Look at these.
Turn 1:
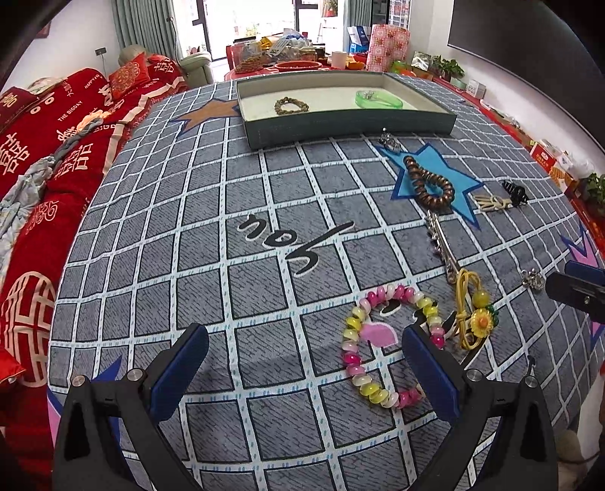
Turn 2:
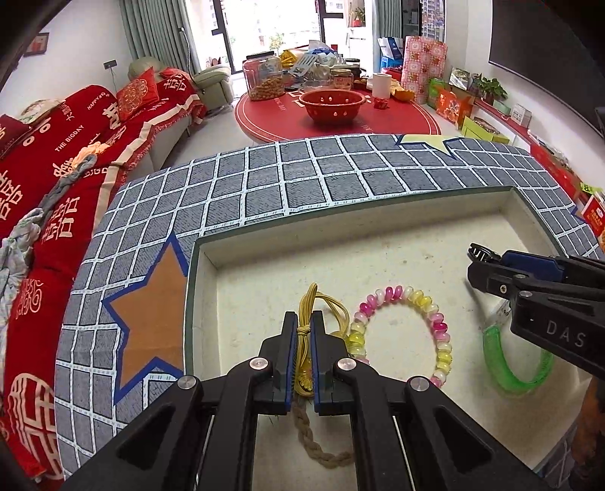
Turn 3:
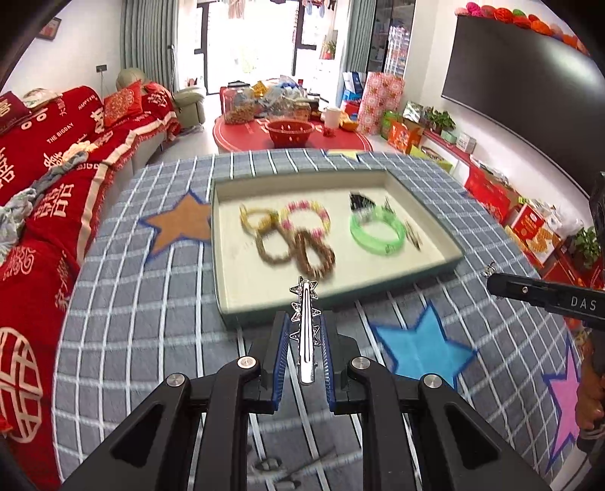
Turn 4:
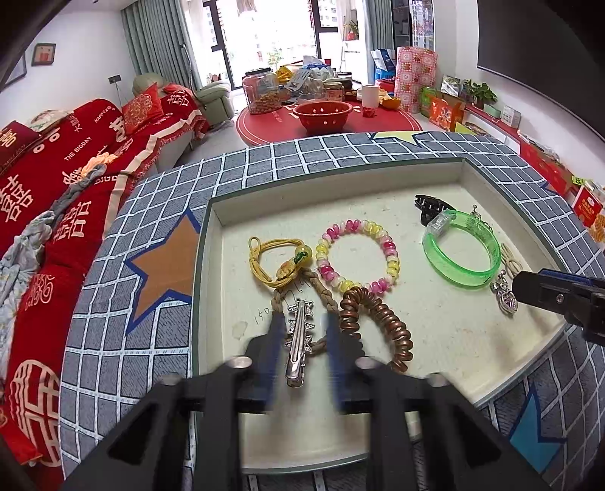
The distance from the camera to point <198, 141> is 186.3 cm.
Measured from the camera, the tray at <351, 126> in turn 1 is 22.8 cm away.
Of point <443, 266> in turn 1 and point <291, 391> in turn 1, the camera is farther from point <443, 266> in turn 1.
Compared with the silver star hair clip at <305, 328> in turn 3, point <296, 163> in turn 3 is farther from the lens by 31.1 cm.
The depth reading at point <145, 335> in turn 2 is 14.2 cm.
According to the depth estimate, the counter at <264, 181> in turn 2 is 23.0 cm from the camera.
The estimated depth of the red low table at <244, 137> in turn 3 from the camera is 83.9 cm.
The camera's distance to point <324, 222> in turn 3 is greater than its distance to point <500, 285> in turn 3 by 15.5 cm.
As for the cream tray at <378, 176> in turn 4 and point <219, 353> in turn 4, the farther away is the cream tray at <378, 176> in turn 4.
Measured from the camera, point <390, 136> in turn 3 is 215.4 cm away.
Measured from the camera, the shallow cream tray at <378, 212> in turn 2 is 15.5 cm away.
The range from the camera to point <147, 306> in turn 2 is 15.7 cm.
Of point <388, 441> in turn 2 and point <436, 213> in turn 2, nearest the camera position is point <388, 441> in turn 2.
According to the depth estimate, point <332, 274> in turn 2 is 15.7 cm from the camera.
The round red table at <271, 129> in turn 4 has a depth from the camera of 71.8 cm.
